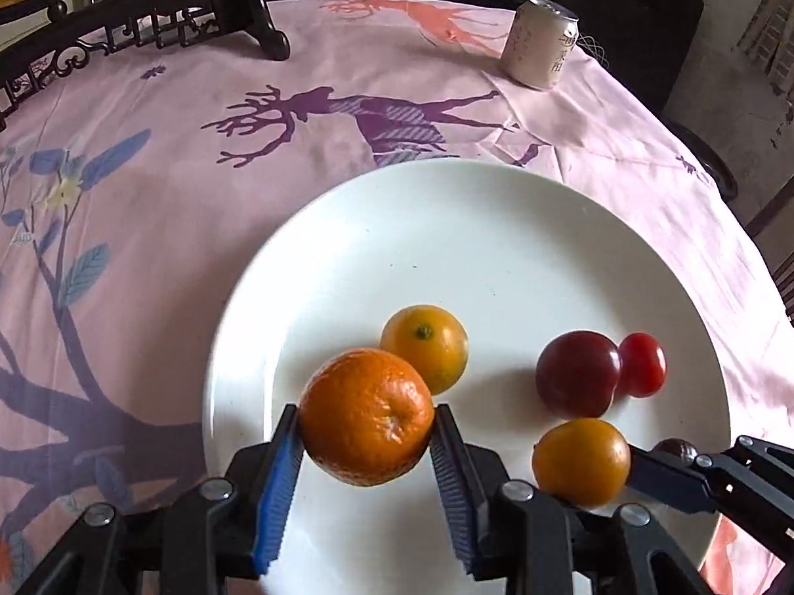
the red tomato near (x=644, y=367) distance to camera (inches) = 6
